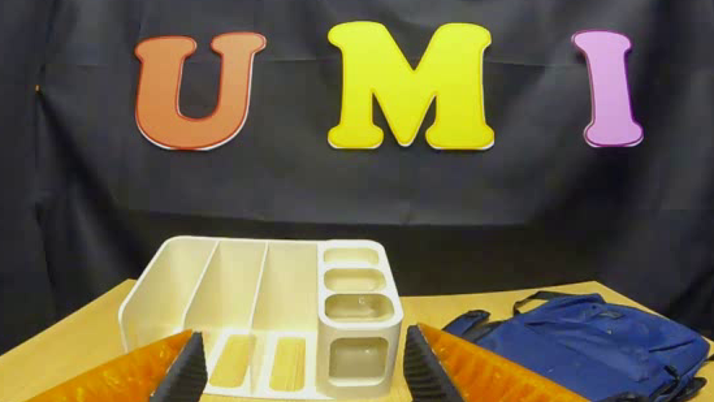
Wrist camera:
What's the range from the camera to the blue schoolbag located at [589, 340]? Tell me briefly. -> 45.4cm from the camera.
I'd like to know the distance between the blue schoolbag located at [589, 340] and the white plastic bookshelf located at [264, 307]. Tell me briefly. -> Estimated: 46.9cm.
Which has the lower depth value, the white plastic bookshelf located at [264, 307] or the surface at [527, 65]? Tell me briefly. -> It's the white plastic bookshelf located at [264, 307].
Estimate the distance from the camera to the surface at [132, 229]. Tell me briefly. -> 77.0cm or so.
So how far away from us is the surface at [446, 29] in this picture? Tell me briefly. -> Somewhere near 74.2cm.
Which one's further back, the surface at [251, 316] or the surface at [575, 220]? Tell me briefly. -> The more distant is the surface at [575, 220].
